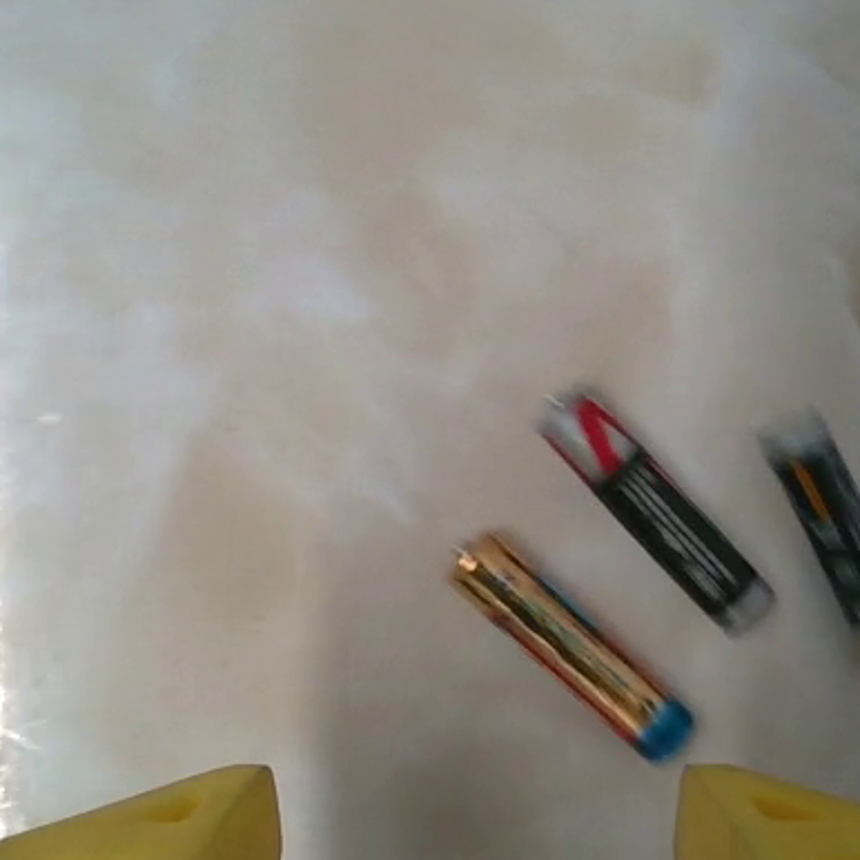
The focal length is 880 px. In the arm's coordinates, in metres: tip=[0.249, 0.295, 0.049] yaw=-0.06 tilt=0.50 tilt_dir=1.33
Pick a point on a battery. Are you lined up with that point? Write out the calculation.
Battery: at (497, 580)
Going straight down, the gripper lands at: (453, 724)
Gap right in the image ≈ 0.007 m
Gap up in the image ≈ 0.021 m
Image right, in the arm's axes = (cos(yaw), sin(yaw)) = (cos(-0.06), sin(-0.06)) = (0.998, -0.060)
Image up, in the arm's axes = (-sin(yaw), cos(yaw)) = (0.060, 0.998)
Move = gap right × image right + gap up × image up = 0.007 × (0.998, -0.060) + 0.021 × (0.060, 0.998) = (0.008, 0.021) m
New position = tip + move = (0.249, 0.295) + (0.008, 0.021) = (0.257, 0.316) m
Distance to move = √(0.008² + 0.021²) = 0.022 m
Lined up (within 0.02 m)? 0.022 ≥ 0.02, so no
